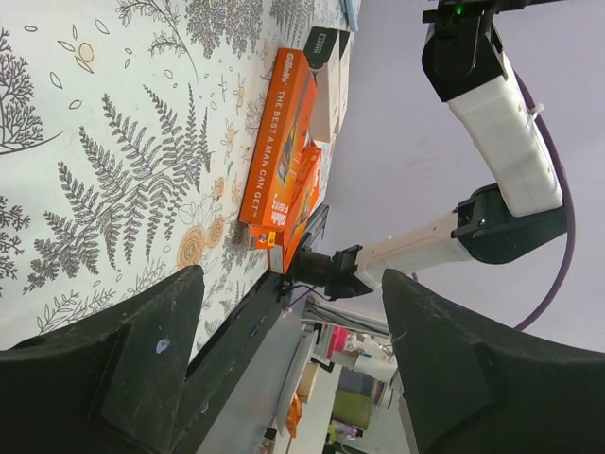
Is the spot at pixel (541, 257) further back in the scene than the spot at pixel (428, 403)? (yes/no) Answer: yes
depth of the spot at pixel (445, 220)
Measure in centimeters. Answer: 52.9 cm
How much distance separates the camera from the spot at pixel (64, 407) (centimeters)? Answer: 6.1 cm
